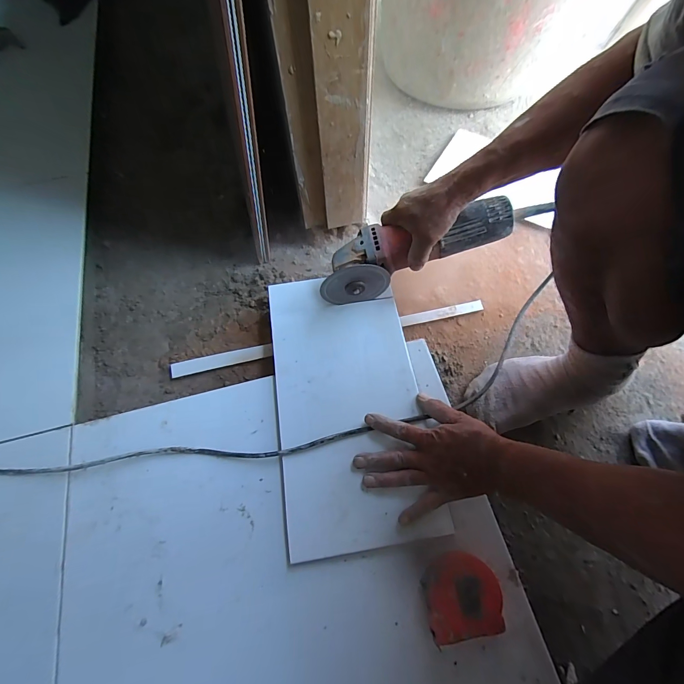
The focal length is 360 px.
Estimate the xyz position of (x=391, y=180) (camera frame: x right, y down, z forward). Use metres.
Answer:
(0.100, -0.327, 0.721)

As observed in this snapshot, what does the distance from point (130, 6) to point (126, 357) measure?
118.3 cm

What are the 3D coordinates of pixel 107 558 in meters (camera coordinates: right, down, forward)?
(-0.275, 0.254, 0.418)

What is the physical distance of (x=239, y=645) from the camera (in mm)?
377

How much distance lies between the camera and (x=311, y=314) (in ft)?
1.732

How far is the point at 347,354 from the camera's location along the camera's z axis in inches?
19.60

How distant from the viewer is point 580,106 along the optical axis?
34.0 cm

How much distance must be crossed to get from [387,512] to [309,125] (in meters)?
0.474

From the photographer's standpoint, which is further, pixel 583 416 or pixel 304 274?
pixel 304 274

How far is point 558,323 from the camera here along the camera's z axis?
572 millimetres

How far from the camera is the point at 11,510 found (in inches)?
17.34

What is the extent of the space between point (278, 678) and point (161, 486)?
24.4cm

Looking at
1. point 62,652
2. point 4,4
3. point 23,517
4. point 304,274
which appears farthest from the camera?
point 4,4

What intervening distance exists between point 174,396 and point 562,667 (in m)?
0.583

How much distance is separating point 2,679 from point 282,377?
0.427m

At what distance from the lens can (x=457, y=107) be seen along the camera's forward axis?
2.602 feet

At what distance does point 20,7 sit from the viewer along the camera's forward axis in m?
0.956

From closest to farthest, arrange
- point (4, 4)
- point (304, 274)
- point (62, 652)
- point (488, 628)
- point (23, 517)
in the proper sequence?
1. point (488, 628)
2. point (62, 652)
3. point (23, 517)
4. point (304, 274)
5. point (4, 4)

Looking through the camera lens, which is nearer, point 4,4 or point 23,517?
point 23,517

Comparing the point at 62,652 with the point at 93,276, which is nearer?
the point at 62,652

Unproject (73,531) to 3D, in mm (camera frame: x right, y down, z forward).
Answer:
(-327, 231, 434)

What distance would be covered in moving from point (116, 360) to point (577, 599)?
2.312ft

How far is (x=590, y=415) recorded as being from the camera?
1.664 feet
